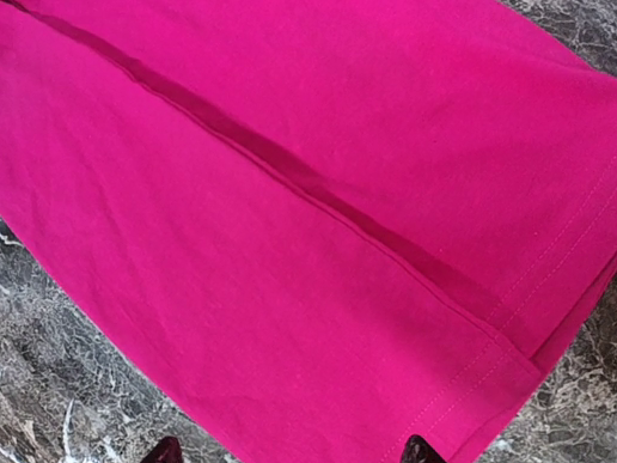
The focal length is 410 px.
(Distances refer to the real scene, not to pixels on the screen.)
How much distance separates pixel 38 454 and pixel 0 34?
11.44 inches

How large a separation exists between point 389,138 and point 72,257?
16.0cm

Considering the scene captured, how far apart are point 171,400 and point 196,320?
0.144 ft

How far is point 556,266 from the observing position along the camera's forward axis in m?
0.13

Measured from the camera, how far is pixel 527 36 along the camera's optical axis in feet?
0.43

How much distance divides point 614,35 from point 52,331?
1.038 ft

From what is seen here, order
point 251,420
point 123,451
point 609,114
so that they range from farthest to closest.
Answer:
point 123,451 > point 251,420 > point 609,114

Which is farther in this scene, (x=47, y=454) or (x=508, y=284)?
(x=47, y=454)

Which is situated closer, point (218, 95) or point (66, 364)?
point (218, 95)

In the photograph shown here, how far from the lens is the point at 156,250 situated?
0.17m

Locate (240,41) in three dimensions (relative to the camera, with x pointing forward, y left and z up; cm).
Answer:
(16.2, 2.8, 8.2)

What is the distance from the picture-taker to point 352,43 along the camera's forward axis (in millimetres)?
150

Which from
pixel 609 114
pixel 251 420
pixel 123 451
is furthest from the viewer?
pixel 123 451

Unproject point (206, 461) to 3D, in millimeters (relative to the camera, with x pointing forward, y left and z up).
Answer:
(171, 49, -110)

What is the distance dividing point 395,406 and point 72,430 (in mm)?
188

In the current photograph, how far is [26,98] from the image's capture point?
0.20m

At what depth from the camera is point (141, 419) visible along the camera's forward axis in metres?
0.18

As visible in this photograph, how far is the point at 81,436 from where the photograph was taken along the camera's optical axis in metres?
0.19

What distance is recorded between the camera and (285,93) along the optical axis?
0.516ft

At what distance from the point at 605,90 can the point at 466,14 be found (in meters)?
0.06

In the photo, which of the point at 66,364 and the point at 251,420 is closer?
the point at 251,420

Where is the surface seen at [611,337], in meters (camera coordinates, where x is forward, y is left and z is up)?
(0.128, -0.120, -0.040)

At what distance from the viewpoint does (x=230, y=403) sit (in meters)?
0.16
